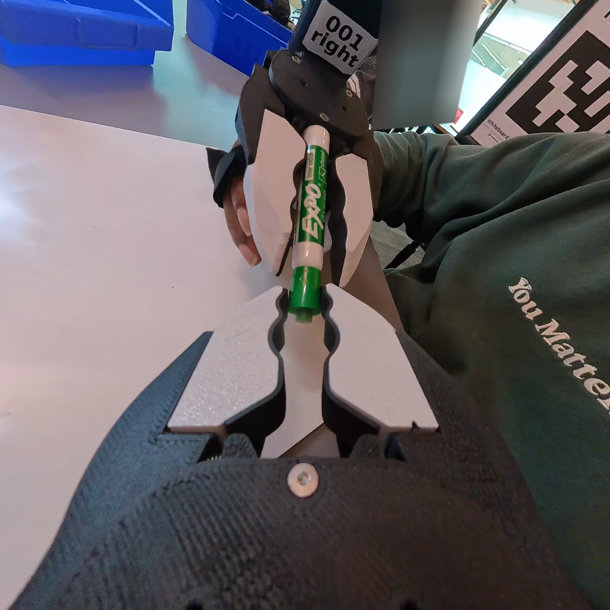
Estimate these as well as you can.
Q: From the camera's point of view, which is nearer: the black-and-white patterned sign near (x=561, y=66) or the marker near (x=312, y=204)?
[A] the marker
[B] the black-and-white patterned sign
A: [A]
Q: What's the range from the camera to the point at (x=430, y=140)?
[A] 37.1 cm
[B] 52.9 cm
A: [A]
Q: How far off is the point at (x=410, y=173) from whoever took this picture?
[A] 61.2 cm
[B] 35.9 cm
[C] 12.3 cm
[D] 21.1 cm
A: [B]
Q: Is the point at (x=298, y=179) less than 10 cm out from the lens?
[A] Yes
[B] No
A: [B]
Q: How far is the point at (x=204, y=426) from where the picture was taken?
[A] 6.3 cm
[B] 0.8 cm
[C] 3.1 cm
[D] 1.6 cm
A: [A]
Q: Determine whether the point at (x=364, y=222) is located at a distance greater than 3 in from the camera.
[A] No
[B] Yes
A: [B]
